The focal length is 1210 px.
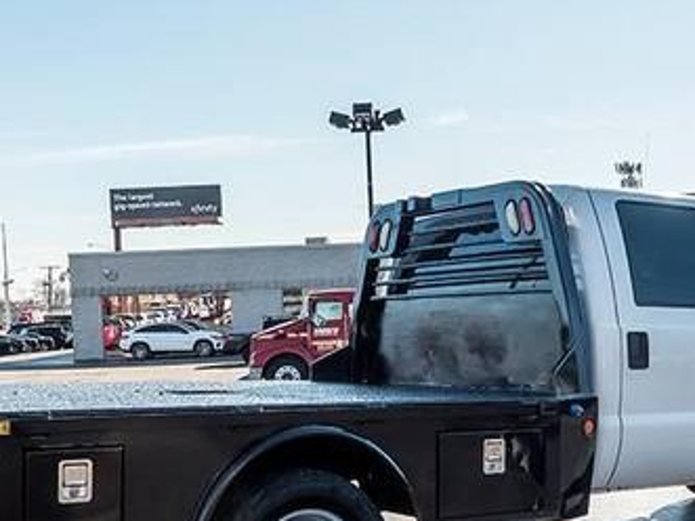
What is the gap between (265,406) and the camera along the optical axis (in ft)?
16.8

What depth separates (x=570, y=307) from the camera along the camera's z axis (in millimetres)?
6222

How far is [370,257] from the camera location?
785 centimetres

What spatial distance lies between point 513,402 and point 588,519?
12.8 ft

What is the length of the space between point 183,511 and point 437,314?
2.75 meters

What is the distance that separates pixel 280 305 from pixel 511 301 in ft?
163

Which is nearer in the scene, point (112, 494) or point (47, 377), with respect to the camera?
point (112, 494)

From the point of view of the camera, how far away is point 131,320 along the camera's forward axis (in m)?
76.7

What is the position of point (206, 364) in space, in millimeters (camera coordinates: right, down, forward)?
(-5214, 3877, 45485)

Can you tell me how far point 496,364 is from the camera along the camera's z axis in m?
6.73

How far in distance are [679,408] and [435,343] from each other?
1503mm

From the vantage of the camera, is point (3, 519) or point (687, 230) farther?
point (687, 230)

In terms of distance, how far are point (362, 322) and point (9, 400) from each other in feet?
9.48

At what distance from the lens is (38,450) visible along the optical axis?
180 inches

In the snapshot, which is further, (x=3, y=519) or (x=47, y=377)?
(x=47, y=377)

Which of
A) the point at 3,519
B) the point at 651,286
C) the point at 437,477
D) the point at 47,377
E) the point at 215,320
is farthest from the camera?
the point at 215,320

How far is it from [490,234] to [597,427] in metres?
1.34

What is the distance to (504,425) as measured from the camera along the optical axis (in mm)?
5777

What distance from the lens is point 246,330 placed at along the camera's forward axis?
5513 cm

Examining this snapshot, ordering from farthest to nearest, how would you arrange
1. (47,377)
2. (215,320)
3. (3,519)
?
1. (215,320)
2. (47,377)
3. (3,519)

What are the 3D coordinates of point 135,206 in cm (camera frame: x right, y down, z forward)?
(-1373, -342, 8067)

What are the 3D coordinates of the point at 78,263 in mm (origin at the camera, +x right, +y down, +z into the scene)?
(-12419, 191, 57525)

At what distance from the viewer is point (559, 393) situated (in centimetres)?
620
